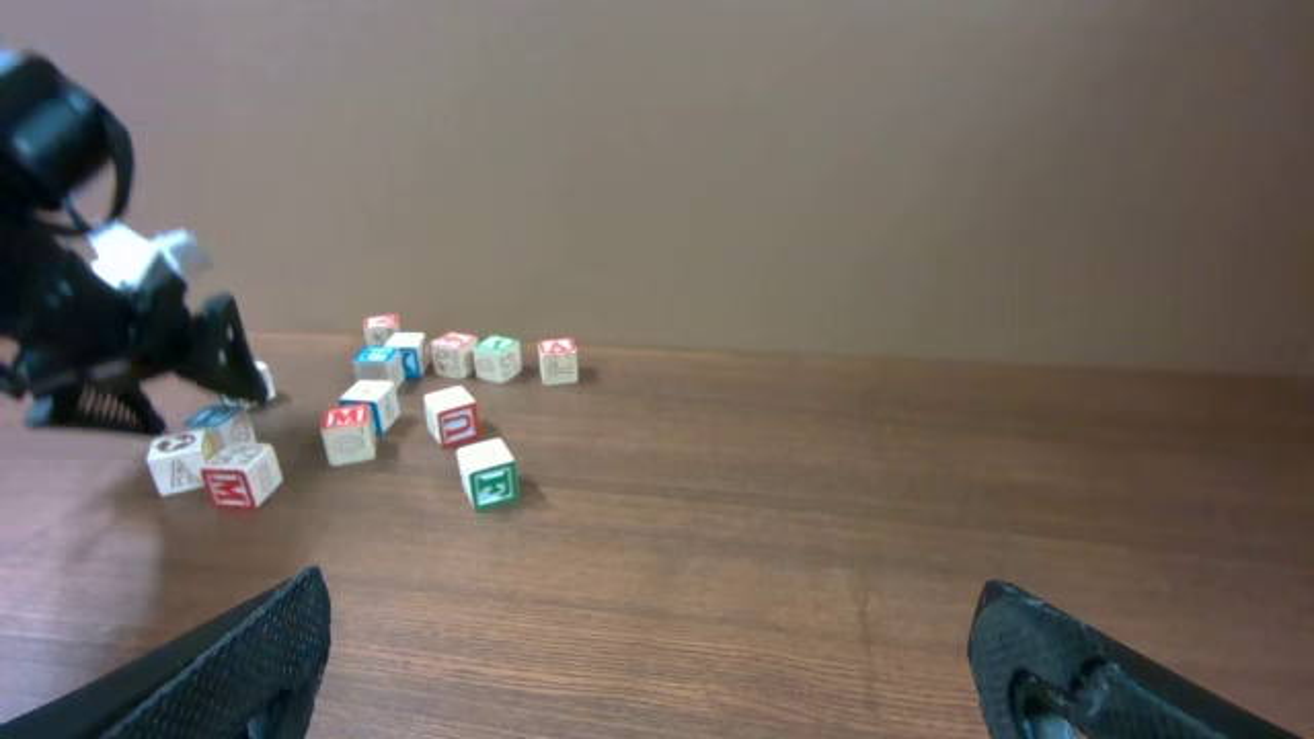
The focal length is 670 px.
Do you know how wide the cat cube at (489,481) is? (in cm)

About 3.1 centimeters.

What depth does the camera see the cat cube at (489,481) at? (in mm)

About 411 millimeters.

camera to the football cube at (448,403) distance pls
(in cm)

About 47.9 centimeters.

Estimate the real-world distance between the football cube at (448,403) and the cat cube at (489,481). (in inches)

About 3.7 inches.

